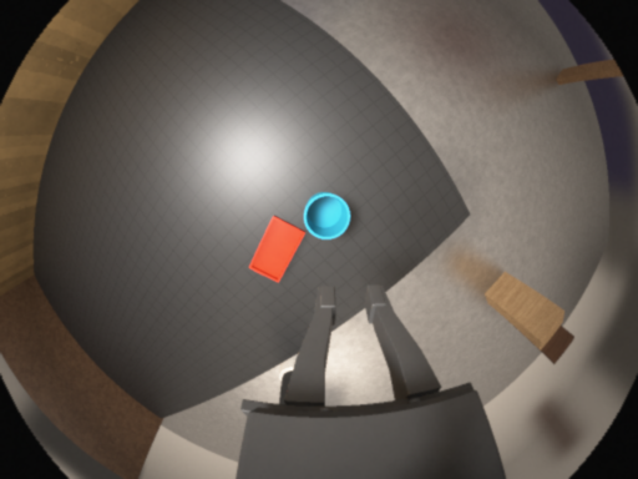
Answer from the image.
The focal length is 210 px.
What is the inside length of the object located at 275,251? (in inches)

4

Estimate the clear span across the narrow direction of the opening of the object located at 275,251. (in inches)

2

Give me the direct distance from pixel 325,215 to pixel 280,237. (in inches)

3

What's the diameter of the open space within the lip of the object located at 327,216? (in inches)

2

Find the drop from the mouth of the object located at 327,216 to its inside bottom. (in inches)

2

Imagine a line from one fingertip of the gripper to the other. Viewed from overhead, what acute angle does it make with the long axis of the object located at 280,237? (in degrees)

60

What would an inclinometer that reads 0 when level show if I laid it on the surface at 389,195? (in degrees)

0

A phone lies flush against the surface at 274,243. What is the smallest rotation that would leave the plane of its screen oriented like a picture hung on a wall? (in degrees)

90

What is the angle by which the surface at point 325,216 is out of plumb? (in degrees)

90

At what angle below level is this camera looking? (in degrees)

73

